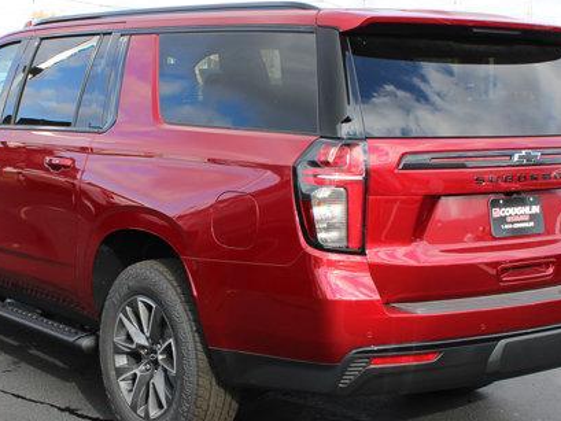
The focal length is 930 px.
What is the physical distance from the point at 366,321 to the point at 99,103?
1855 mm

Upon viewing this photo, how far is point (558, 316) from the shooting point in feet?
12.4

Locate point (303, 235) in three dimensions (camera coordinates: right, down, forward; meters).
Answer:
(0.08, 0.09, 3.37)

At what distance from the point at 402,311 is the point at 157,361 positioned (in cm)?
120

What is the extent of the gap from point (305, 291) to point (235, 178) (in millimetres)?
545

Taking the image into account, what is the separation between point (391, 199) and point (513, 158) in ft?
1.95

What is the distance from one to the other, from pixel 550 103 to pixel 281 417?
1910mm

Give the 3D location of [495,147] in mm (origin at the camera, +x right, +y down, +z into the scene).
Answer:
(838, -246, 3663)

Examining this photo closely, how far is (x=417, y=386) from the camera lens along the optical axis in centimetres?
350

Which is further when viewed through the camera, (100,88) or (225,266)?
(100,88)

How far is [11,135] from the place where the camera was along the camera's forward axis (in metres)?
4.94

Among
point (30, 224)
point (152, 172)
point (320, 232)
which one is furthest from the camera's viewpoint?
point (30, 224)

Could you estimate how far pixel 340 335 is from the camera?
3.35 m

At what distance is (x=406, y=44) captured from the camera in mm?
3668

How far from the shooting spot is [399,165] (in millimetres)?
3423

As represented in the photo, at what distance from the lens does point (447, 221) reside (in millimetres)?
3544

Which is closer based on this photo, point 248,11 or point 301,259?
point 301,259

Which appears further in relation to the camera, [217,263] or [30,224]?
[30,224]

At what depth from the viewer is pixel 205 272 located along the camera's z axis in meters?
3.69

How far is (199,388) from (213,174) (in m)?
0.88

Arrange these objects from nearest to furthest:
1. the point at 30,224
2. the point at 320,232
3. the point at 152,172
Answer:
the point at 320,232, the point at 152,172, the point at 30,224

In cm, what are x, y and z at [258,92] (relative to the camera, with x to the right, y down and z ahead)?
(-9, -48, 376)

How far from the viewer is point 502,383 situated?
5.12 m
